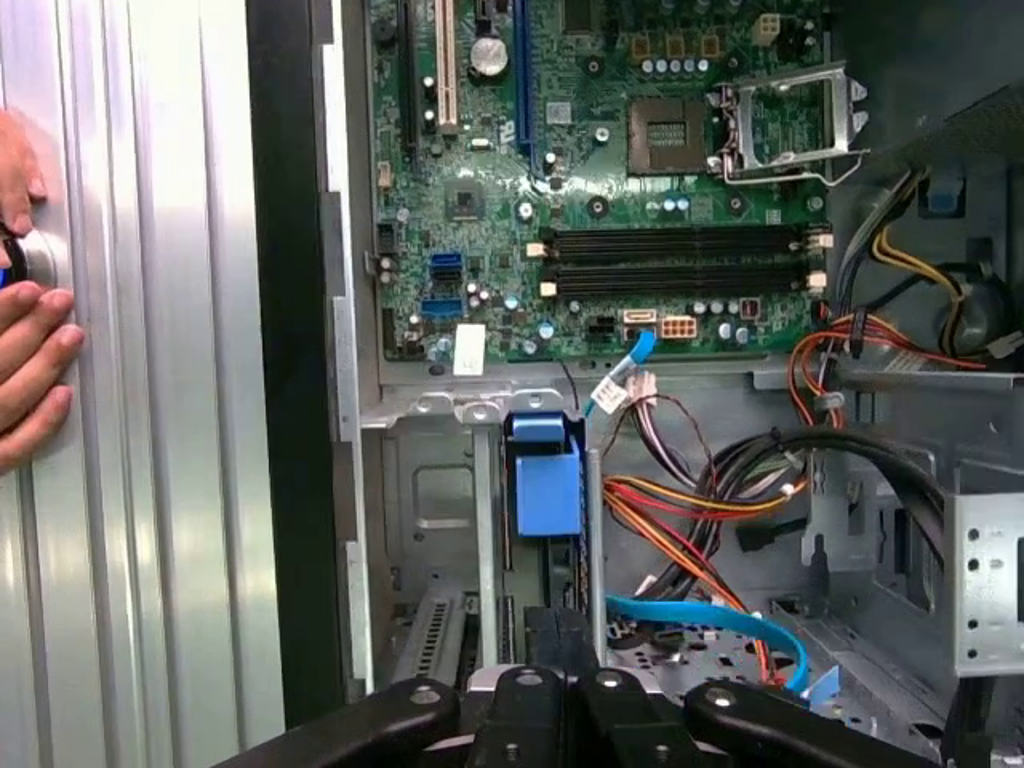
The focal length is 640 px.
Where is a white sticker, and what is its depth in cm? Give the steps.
Pixel: (471, 336)
Edge pixels: (467, 374), (472, 323)
Size in pixels = sqrt((472 - 467)^2 + (374 - 323)^2) = 51 px
Actual size: about 2.4 cm
Distance = focal length * actual size / size in pixels = 640 * 2.4 / 51 = 30.1 cm
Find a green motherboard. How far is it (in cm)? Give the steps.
Pixel: (556, 208)
Edge pixels: (375, 181), (820, 181)
Size in pixels = 820 - 375 = 445 px
Actual size: about 23.8 cm
Distance = focal length * actual size / size in pixels = 640 * 23.8 / 445 = 34.2 cm
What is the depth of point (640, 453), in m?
0.357
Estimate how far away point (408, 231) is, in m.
0.339
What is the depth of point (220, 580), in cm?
36.8
